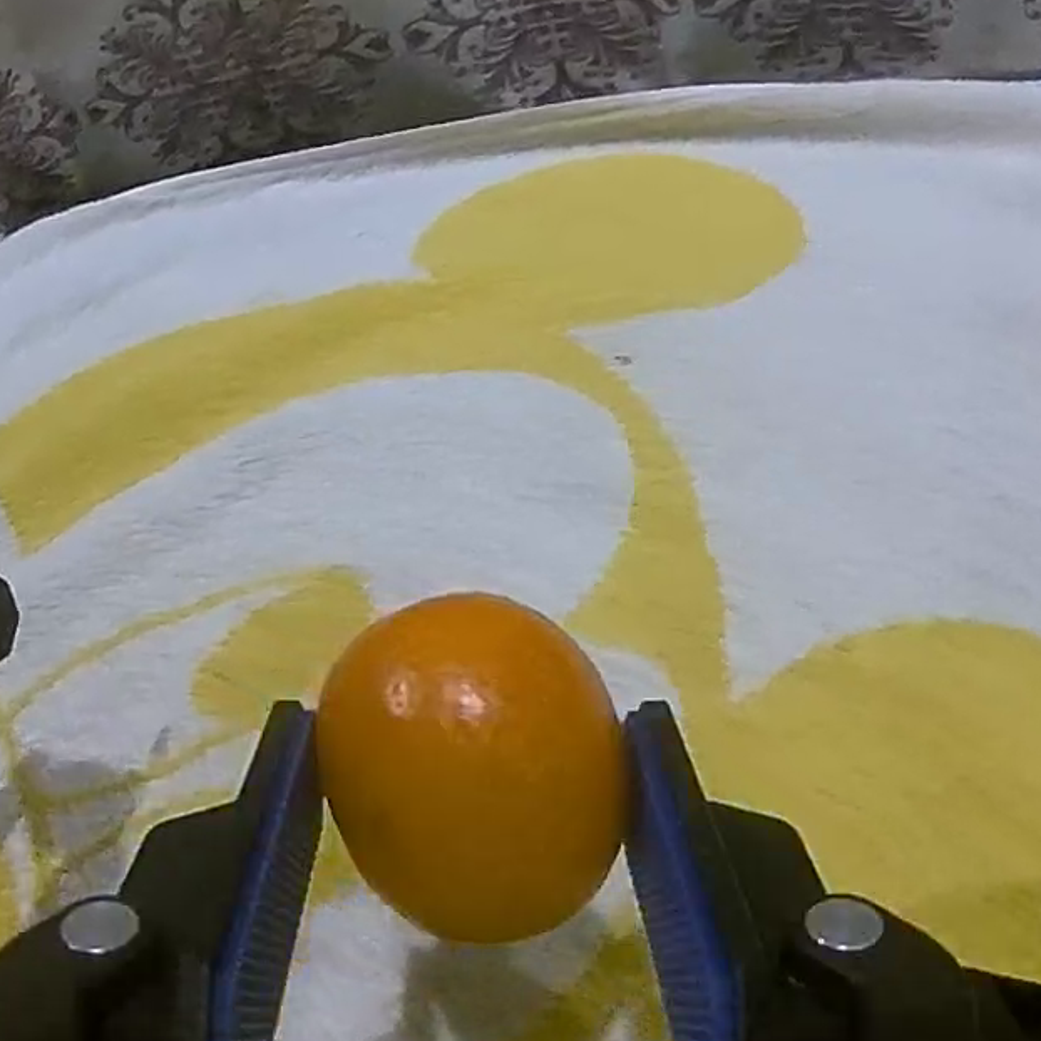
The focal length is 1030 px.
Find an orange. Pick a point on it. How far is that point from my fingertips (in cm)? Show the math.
Where the fingertips would meet: pixel (471, 761), depth ≈ 12.9 cm
Orange: pixel (469, 742), depth ≈ 10.5 cm
Forward = object depth - fingertip depth = 10.5 - 12.9 = -2.4 cm
Right of the fingertips ≈ 0.0 cm
Down from the fingertips ≈ -0.9 cm
Total distance = √(forward² + right² + down²) = √((-2.4)² + 0.0² + (-0.9)²) = 2.6 cm
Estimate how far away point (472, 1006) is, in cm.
18.5
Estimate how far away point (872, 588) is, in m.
0.233
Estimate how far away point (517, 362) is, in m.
0.331
